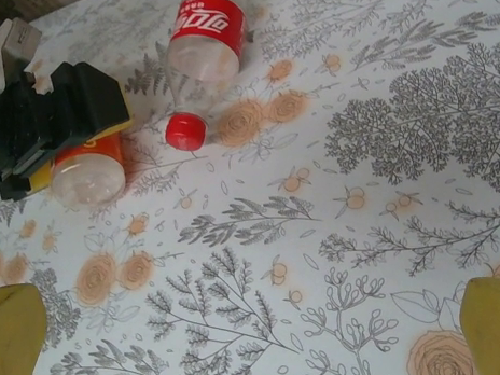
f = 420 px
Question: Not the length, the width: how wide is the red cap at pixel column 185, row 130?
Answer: 0.029m

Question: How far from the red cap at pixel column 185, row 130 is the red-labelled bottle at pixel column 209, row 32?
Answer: 0.083m

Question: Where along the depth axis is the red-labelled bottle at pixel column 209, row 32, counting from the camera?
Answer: 0.335m

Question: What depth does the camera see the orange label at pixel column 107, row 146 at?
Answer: 0.345m

